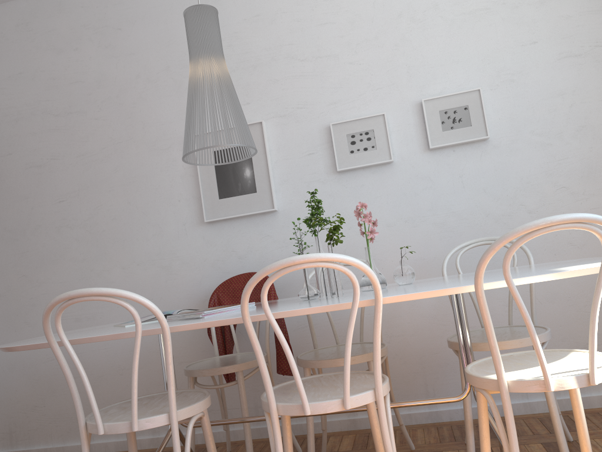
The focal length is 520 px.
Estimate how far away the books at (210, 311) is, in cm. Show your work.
Endpoints: (167, 318), (255, 305)
Real size ~ 33.2 cm
Size in pixels = sqrt((255 - 167)**2 + (318 - 305)**2) = 89 px
Distance from the camera = focal length * real size / size in pixels = 520 * 33.2 / 89 = 194.0 cm
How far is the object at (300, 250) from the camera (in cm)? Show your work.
Endpoints: (294, 221), (309, 300)
Real size ~ 30.0 cm
Size in pixels = sqrt((309 - 294)**2 + (300 - 221)**2) = 80 px
Distance from the camera = focal length * real size / size in pixels = 520 * 30.0 / 80 = 195.0 cm
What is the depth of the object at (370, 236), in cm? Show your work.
Endpoints: (365, 202), (372, 289)
Real size ~ 33.7 cm
Size in pixels = sqrt((372 - 365)**2 + (289 - 202)**2) = 87 px
Distance from the camera = focal length * real size / size in pixels = 520 * 33.7 / 87 = 201.4 cm
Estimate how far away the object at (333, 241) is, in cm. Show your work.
Endpoints: (333, 216), (333, 297)
Real size ~ 28.6 cm
Size in pixels = 297 - 216 = 81 px
Distance from the camera = focal length * real size / size in pixels = 520 * 28.6 / 81 = 183.6 cm
